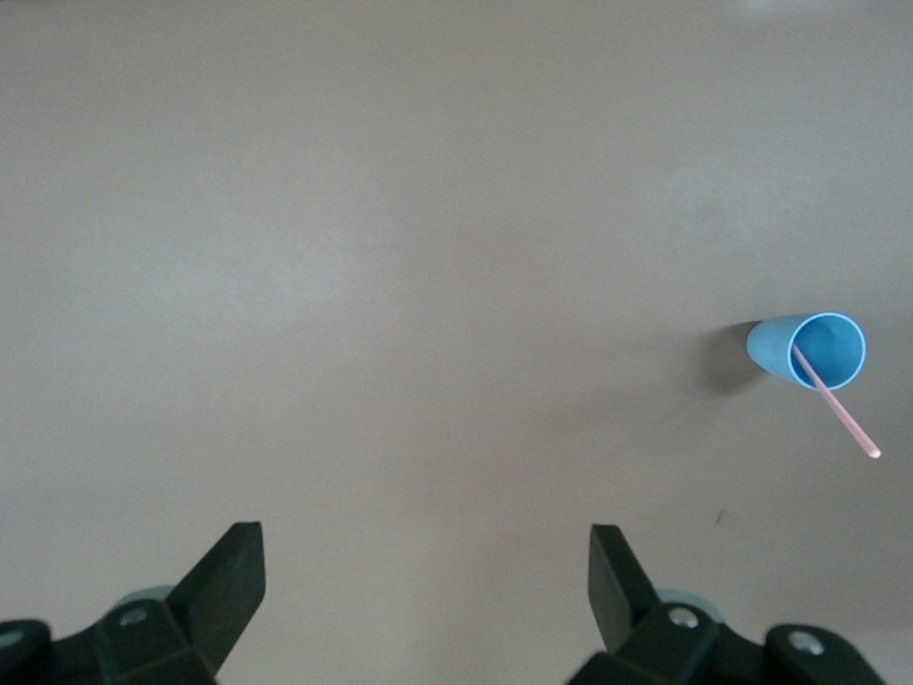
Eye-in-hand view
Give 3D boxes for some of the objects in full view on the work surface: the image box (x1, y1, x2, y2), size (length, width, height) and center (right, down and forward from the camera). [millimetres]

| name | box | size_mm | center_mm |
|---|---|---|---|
| blue plastic cup | [746, 313, 867, 391] | [74, 73, 106] | [361, 7, 583] |

